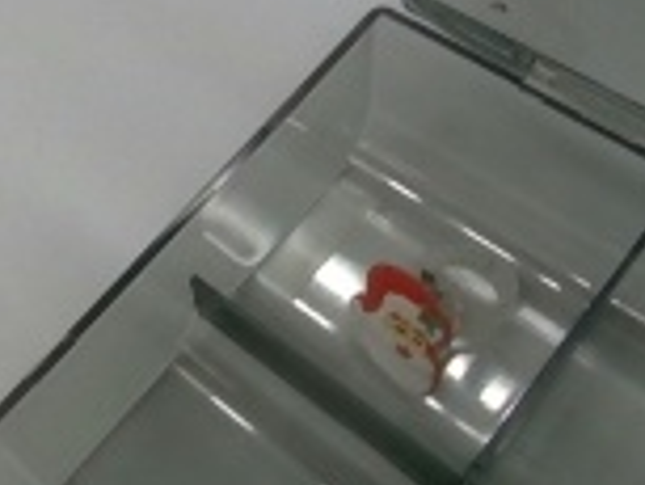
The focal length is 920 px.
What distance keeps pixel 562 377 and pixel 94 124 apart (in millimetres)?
119

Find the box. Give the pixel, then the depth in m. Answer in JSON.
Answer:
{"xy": [137, 293], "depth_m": 0.158}

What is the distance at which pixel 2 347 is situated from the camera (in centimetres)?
19.5

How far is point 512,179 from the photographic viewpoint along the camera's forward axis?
0.20m

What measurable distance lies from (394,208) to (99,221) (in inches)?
2.64

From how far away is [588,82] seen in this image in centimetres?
17.6

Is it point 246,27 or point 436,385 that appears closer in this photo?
point 436,385

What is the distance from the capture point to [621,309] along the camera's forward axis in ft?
0.66

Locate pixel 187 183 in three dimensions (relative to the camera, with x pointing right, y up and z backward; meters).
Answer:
(-0.032, 0.014, -0.214)

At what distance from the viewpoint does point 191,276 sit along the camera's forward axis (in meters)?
0.17

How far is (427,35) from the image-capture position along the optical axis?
7.06 inches

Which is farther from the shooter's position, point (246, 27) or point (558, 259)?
point (246, 27)

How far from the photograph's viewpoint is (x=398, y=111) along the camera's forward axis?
0.21 meters

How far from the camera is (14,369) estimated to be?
19.3cm

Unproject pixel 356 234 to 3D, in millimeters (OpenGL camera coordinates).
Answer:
(6, 2, -204)

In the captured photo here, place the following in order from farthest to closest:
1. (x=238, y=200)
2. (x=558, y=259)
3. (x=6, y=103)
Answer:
(x=6, y=103), (x=558, y=259), (x=238, y=200)

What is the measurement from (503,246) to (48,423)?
0.10 m
